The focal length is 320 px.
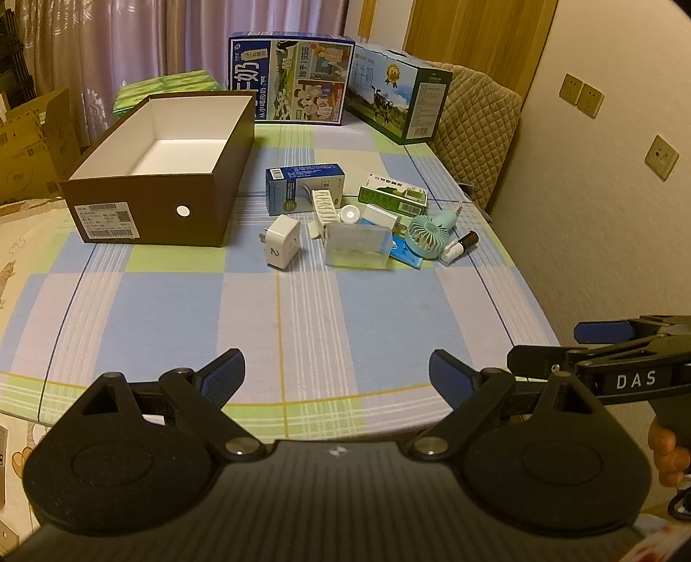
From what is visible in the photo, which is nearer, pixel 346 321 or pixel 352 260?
pixel 346 321

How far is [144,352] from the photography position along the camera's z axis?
30.7cm

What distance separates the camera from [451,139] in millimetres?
926

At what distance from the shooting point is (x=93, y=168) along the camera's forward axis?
393 mm

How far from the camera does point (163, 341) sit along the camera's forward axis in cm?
32.1

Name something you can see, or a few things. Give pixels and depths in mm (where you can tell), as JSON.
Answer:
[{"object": "clear plastic case", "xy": [357, 247]}, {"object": "checked tablecloth", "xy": [346, 316], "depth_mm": 386}, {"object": "open dark brown box", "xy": [173, 203], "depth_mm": 369}, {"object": "mint hand fan", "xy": [428, 236], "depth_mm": 453}, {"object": "green carton", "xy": [393, 197], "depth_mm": 529}, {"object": "blue carton", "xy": [305, 186], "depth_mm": 479}]

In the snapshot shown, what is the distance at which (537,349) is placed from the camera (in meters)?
0.160

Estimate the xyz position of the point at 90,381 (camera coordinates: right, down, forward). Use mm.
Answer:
(-276, 118, 266)

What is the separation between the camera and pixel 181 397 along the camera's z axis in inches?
2.97

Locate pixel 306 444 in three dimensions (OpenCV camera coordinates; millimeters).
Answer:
(-7, 35, 60)

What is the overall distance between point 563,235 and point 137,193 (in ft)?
3.591

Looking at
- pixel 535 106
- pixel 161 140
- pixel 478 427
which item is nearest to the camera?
pixel 478 427

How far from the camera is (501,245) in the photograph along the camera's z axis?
20.97 inches

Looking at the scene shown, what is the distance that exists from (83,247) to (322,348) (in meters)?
0.404

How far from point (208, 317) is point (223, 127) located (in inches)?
18.45

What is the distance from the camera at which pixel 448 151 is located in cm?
95.7

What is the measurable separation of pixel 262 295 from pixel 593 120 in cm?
101.3
